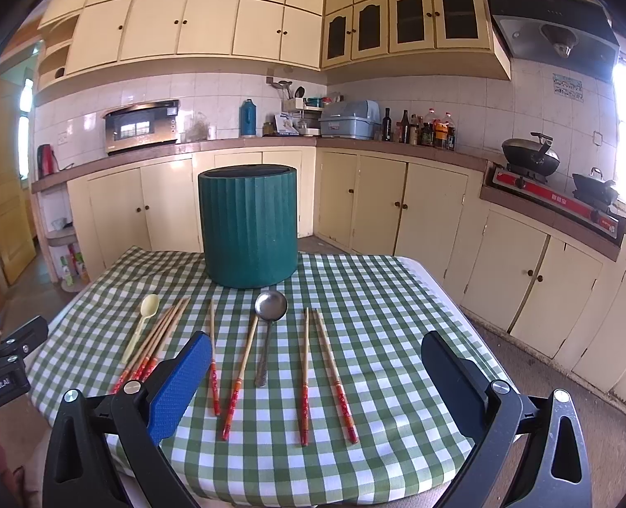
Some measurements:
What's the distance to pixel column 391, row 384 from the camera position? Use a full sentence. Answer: The distance between the camera and pixel column 391, row 384 comes out to 16.2 cm.
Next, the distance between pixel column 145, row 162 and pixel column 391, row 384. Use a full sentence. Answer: Measured in 3D, the distance from pixel column 145, row 162 to pixel column 391, row 384 is 97.2 cm.
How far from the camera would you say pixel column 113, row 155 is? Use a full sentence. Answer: The estimated depth of pixel column 113, row 155 from the camera is 64.3 cm.
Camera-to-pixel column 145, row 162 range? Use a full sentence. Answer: From where the picture was taken, pixel column 145, row 162 is about 73.0 cm away.
